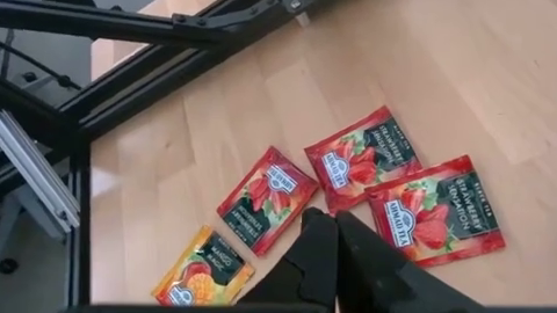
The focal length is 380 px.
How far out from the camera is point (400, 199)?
262mm

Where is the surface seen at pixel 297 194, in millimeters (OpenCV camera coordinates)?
(16, 31, 303)

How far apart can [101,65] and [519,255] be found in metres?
0.545

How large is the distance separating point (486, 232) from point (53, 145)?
44.8 cm

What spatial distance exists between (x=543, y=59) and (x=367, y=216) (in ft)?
0.563

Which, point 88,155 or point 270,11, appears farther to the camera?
point 88,155

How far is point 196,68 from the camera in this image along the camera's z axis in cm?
42.8

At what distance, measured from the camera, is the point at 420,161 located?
272mm

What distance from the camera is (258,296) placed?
6.0 centimetres

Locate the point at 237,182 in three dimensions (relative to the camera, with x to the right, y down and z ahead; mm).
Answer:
(-36, 24, 341)

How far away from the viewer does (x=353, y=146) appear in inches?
11.84

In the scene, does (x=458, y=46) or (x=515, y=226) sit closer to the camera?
(x=515, y=226)

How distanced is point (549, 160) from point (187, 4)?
45.3 centimetres

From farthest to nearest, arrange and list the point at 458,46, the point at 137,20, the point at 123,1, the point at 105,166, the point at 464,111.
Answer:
the point at 123,1 > the point at 105,166 > the point at 137,20 > the point at 458,46 > the point at 464,111

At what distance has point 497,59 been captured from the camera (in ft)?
0.915

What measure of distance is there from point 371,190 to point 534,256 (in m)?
0.110

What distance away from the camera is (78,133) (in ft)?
1.508

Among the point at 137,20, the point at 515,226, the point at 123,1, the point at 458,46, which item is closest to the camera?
the point at 515,226

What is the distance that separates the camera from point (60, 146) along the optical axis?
0.449 metres

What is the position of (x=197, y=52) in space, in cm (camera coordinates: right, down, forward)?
(-8.8, -11.4, 42.5)

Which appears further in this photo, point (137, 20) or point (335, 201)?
point (137, 20)

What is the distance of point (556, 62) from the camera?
0.258m

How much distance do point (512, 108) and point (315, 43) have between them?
190 mm
